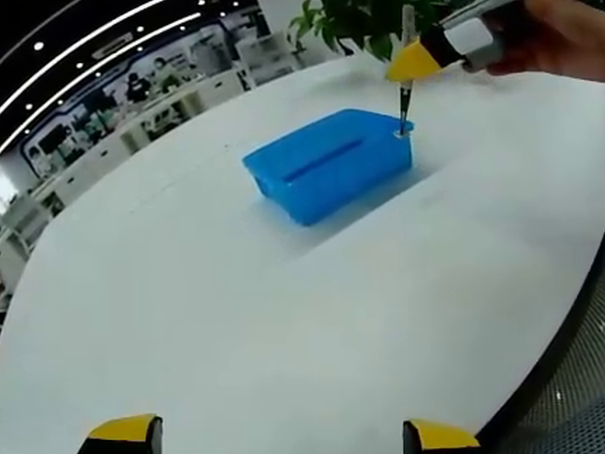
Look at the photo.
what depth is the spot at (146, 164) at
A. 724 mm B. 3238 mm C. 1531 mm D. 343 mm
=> A.
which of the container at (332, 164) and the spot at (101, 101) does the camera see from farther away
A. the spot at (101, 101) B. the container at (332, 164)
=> A.
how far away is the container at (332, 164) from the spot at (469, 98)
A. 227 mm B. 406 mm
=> B.
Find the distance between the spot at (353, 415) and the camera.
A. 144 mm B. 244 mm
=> A.
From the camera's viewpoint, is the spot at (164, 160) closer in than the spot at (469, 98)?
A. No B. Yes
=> A.
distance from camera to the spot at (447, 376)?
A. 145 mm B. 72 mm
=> A.
